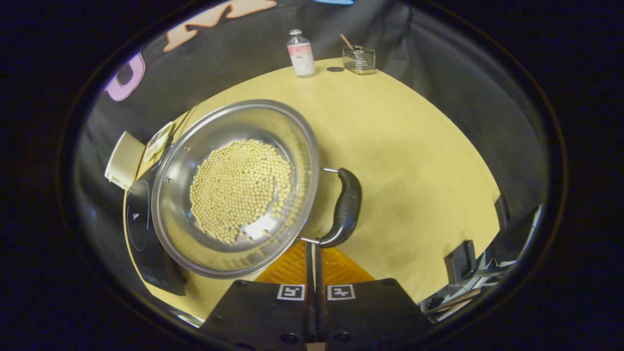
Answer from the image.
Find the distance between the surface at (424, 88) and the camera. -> approximately 48.9 centimetres
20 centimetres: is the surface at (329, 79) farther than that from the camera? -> yep
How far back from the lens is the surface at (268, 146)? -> approximately 23.7 centimetres
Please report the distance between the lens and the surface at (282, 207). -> approximately 19.6 centimetres
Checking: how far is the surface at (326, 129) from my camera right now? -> approximately 25.4 centimetres
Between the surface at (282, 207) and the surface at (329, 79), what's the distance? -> approximately 38.6 centimetres
